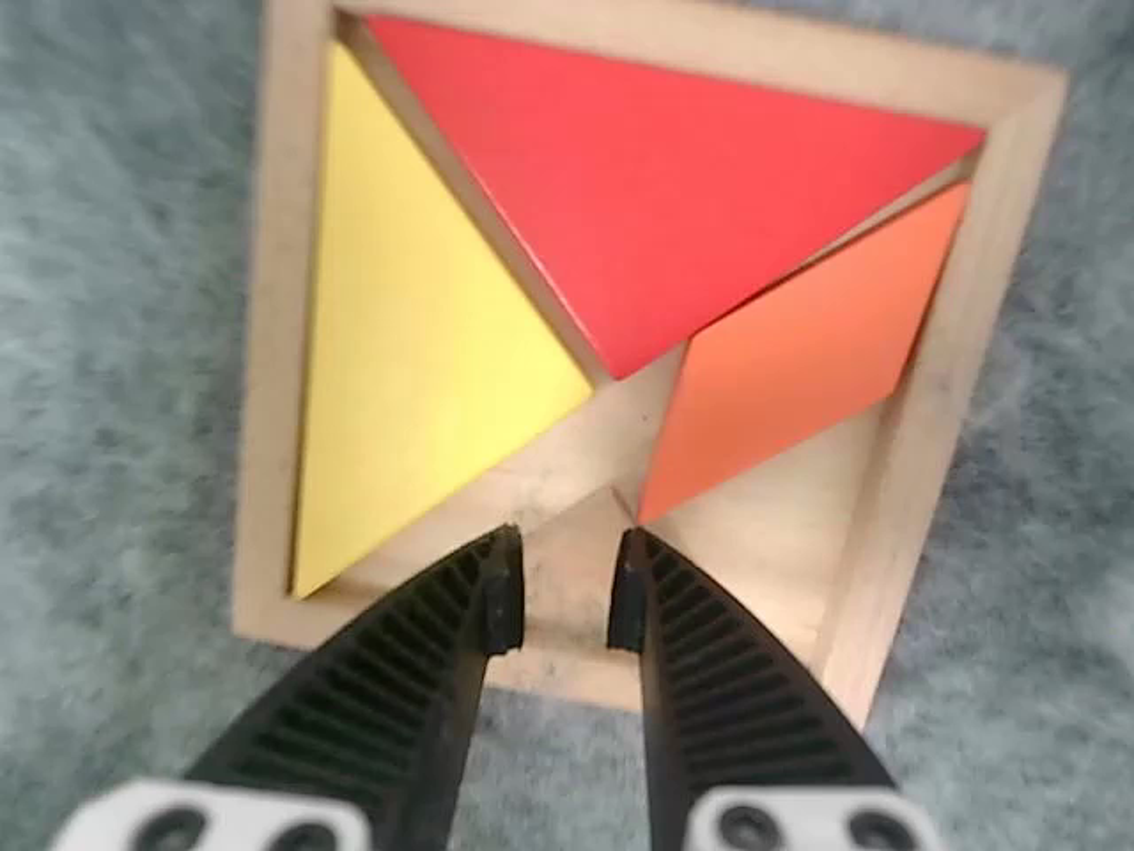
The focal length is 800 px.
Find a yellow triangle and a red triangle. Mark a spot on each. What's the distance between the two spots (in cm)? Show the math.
Yellow triangle: pixel (410, 355), depth ≈ 13.6 cm
Red triangle: pixel (656, 178), depth ≈ 12.6 cm
Gap in the image plane ≈ 4.9 cm
Depth gap = 13.6 - 12.6 = 1.0 cm
Distance = sqrt(gap in the image plane^2 + depth gap^2) = sqrt(4.9^2 + 1.0^2) = 5.0 cm
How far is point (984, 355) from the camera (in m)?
0.141
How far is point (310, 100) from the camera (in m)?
0.127
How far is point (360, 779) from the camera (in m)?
0.080
